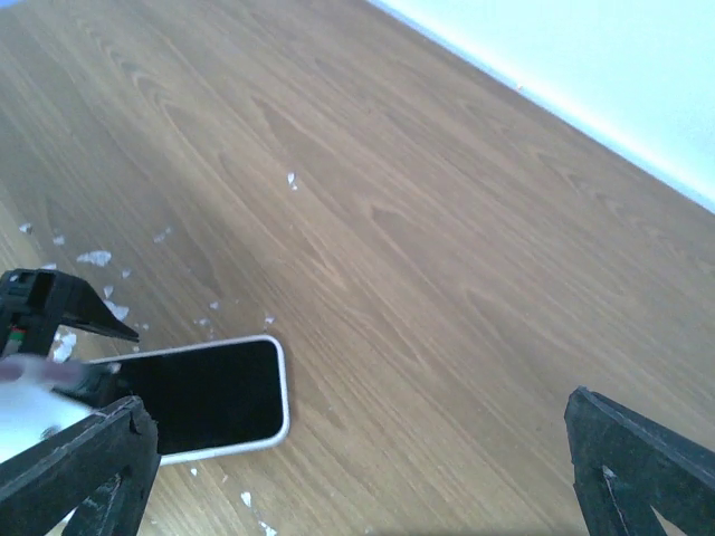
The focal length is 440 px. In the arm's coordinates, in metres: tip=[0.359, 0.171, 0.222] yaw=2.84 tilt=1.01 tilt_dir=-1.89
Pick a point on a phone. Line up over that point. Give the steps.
Phone: at (215, 396)
Where the gripper would land: (353, 497)
Error right in the picture ≈ -0.094 m
Error up in the picture ≈ 0.061 m
Picture right, in the arm's axes = (cos(yaw), sin(yaw)) = (cos(2.84), sin(2.84)) = (-0.955, 0.297)
Picture up, in the arm's axes = (-sin(yaw), cos(yaw)) = (-0.297, -0.955)
Move = error right · picture right + error up · picture up = -0.094 · (-0.955, 0.297) + 0.061 · (-0.297, -0.955) = (0.072, -0.086) m
New position = tip + move = (0.359, 0.171) + (0.072, -0.086) = (0.431, 0.085) m
Distance to move = √(0.072² + (-0.086)²) = 0.112 m
Lined up before moving (within 0.02 m)? 0.112 ≥ 0.02, so no
